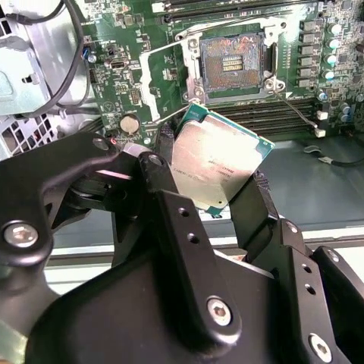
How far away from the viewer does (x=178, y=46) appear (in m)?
0.28

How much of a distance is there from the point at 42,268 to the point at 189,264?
3.2 centimetres

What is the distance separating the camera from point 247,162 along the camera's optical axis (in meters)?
0.14

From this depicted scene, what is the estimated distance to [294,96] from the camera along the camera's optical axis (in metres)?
0.30

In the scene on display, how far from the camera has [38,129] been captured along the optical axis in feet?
1.04

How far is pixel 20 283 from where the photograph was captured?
0.200 feet

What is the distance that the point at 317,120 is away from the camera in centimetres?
30.6

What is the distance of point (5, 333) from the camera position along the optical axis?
0.184ft

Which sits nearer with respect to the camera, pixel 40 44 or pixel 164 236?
pixel 164 236

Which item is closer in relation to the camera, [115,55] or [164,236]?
[164,236]

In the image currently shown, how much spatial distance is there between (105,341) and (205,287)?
0.076ft

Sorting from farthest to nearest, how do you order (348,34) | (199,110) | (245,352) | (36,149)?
(348,34), (199,110), (36,149), (245,352)

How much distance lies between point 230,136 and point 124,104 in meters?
0.21

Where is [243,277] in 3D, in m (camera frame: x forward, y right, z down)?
(0.086, 0.018, 0.027)

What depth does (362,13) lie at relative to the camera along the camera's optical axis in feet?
0.84

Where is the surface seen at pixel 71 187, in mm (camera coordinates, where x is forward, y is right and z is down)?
(102, -37, 2)

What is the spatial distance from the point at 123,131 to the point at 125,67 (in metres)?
0.07
